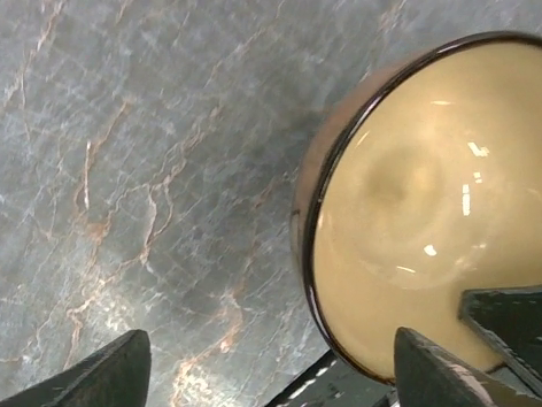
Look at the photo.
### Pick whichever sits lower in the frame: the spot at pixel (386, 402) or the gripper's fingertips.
the spot at pixel (386, 402)

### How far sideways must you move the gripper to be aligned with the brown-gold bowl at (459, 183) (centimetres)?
right: 8.3

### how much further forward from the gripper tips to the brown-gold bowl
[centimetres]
8.9

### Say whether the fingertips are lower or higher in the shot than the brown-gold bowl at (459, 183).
lower

